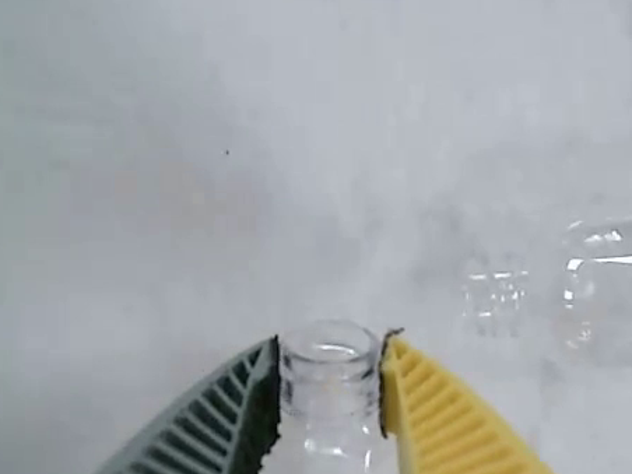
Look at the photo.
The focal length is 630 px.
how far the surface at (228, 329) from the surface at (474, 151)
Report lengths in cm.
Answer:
8.3 cm.
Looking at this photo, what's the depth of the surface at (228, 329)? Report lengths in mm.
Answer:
178 mm.
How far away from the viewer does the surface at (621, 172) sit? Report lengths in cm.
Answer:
16.3 cm.
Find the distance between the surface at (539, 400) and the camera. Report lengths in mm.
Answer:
167 mm.
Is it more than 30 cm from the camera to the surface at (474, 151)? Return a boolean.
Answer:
False
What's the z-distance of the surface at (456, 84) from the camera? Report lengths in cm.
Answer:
16.7 cm.
